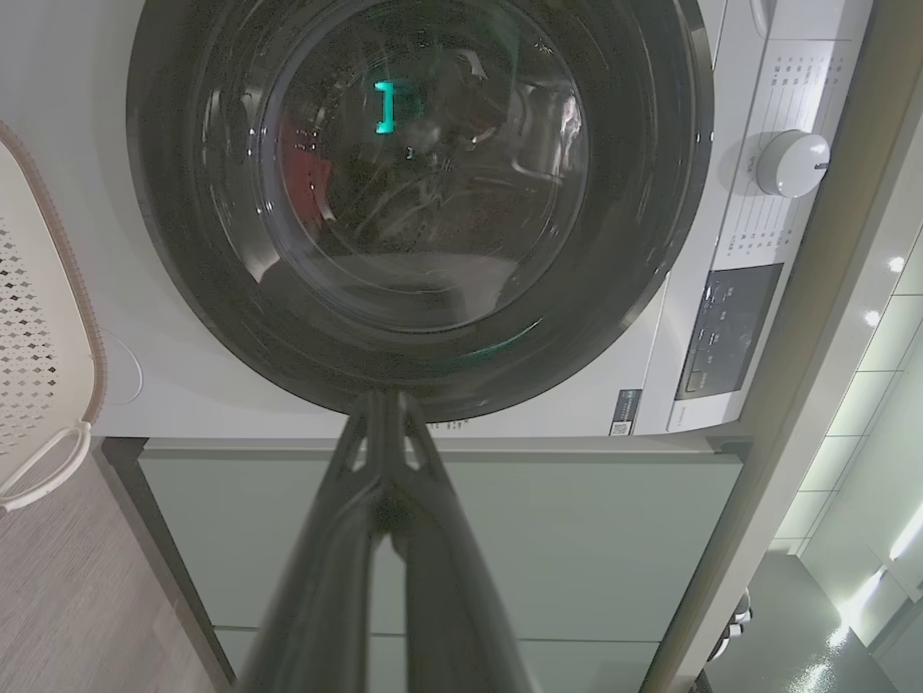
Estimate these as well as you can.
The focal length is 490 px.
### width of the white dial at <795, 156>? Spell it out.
six centimetres

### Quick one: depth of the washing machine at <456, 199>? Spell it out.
forty-seven centimetres

